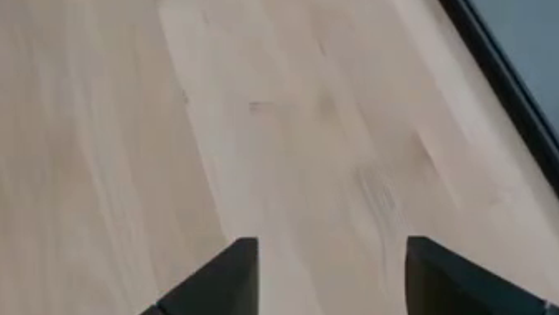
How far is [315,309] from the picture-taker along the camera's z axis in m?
0.328

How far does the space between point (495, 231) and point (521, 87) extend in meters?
0.161

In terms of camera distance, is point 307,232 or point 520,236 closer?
point 307,232

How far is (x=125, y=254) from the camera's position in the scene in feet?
1.007

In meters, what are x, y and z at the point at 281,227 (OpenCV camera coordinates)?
(0.001, 0.046, 0.351)

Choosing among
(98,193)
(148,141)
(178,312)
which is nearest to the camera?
(178,312)

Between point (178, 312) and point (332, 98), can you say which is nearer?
point (178, 312)

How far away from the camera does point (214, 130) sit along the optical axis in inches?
14.77

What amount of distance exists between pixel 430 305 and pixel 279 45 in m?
0.371

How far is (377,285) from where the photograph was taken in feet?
1.154

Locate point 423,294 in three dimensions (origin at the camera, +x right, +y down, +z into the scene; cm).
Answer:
(2.5, 2.4, 9.4)

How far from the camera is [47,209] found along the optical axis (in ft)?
1.003

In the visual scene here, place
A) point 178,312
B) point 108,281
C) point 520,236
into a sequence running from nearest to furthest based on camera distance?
point 178,312 < point 108,281 < point 520,236

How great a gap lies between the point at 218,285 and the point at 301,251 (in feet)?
0.887

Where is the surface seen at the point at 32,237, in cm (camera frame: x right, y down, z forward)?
(-13.6, 4.4, 29.4)

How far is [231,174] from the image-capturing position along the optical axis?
1.181ft

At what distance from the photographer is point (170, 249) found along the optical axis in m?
0.318

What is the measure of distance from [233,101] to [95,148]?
4.15 inches

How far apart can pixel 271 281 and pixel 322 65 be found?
0.197 metres

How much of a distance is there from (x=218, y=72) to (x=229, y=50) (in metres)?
0.027

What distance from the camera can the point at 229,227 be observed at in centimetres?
33.8

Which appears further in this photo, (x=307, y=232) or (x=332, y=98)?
(x=332, y=98)

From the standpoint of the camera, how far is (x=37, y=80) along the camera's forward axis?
34.9 centimetres
